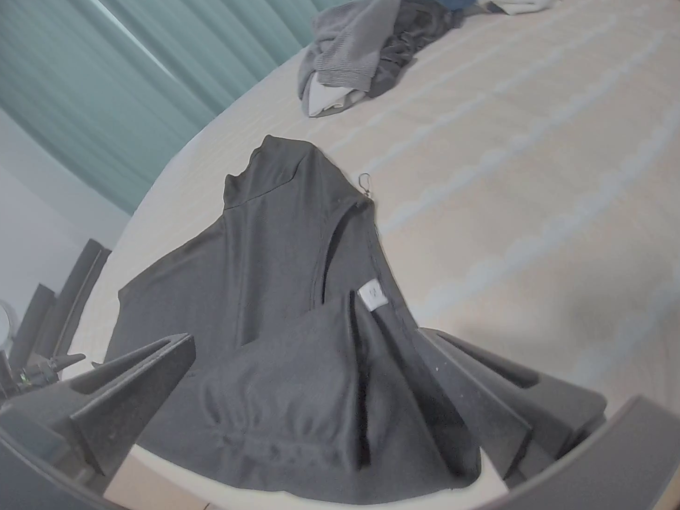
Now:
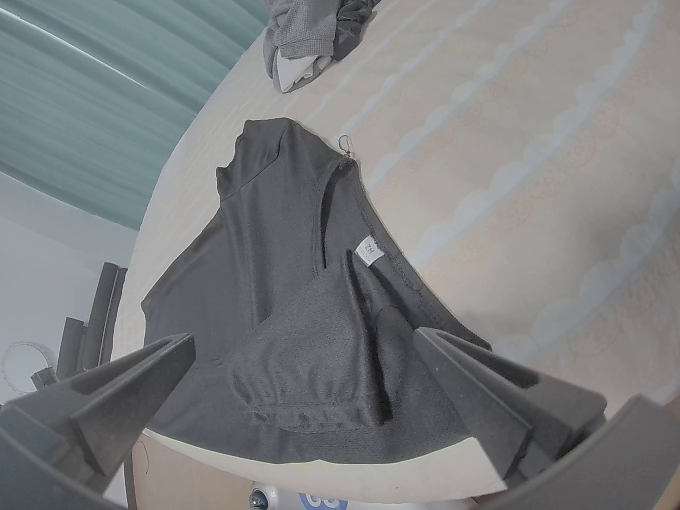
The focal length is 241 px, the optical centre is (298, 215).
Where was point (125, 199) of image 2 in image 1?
[127, 179]
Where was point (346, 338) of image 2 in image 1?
[334, 379]
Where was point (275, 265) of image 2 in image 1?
[271, 288]
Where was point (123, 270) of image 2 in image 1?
[106, 252]
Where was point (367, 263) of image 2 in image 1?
[369, 308]
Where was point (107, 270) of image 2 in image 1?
[90, 247]
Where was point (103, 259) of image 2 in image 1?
[88, 235]
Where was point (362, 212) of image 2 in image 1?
[371, 254]
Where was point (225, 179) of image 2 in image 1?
[233, 188]
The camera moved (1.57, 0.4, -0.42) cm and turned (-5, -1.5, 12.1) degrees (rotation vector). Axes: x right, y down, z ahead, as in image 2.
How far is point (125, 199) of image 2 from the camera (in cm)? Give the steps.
In image 1: (127, 179)
Lens distortion: too large to triangulate
Depth ~ 207.0 cm
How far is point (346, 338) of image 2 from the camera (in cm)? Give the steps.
In image 1: (334, 379)
Lens distortion: too large to triangulate
Depth ~ 15.0 cm
